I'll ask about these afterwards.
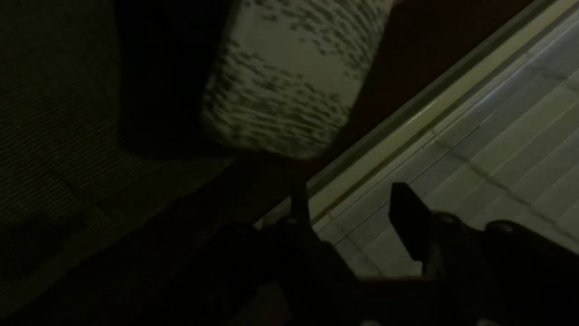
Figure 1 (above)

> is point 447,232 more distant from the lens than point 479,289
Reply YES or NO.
YES
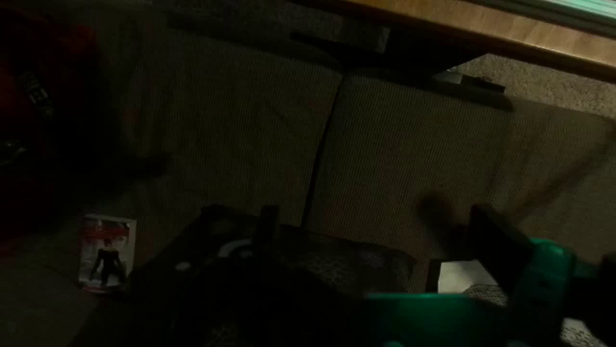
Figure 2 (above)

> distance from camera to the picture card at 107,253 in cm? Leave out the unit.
81.8
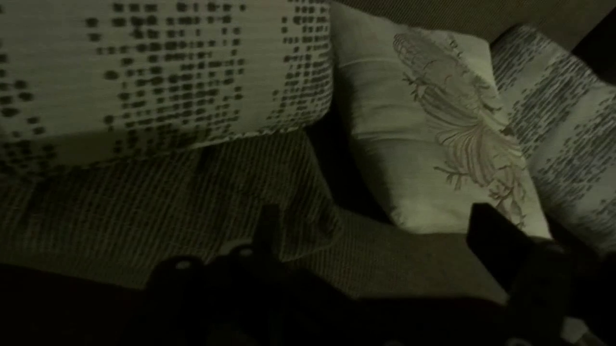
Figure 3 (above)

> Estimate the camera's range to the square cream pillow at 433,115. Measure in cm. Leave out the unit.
48.6
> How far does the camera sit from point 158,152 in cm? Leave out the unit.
25.7
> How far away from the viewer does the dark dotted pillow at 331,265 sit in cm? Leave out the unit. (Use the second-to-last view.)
61.6
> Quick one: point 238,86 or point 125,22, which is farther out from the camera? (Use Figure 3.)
point 238,86
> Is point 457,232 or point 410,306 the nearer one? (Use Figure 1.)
point 410,306
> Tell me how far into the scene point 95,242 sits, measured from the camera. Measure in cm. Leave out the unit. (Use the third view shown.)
27.5
